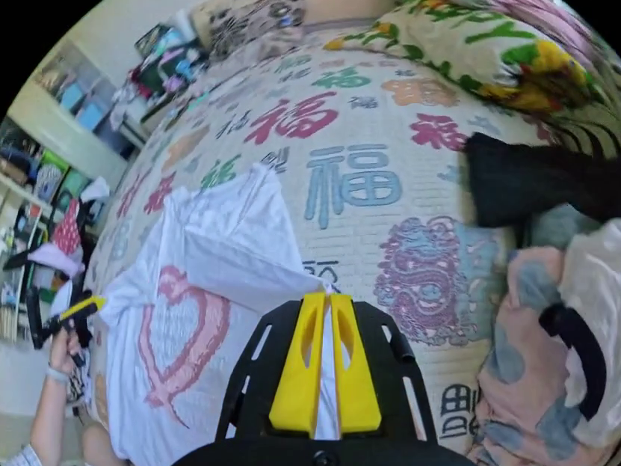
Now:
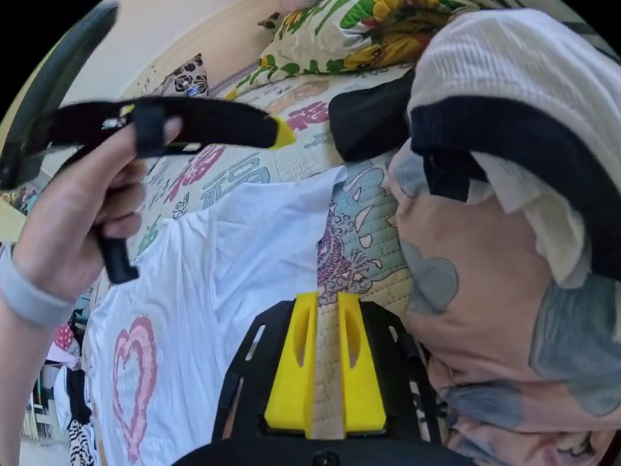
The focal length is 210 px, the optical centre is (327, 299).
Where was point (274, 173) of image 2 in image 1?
[406, 190]
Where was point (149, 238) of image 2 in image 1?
[222, 177]
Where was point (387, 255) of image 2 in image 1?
[482, 324]
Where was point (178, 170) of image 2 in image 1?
[264, 107]
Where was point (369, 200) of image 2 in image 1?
[483, 271]
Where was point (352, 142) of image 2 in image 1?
[494, 217]
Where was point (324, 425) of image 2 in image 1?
hidden
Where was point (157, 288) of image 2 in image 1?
[236, 241]
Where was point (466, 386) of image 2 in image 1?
[496, 423]
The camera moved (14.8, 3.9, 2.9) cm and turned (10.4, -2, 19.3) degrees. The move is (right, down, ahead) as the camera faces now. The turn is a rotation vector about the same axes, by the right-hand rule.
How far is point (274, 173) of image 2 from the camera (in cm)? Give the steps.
Same point in image 1: (406, 190)
Lens distortion: too large to triangulate
Depth by eye ≈ 26.1 cm
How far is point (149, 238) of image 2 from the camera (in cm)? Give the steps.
Same point in image 1: (222, 177)
Lens distortion: too large to triangulate
Depth by eye ≈ 36.8 cm
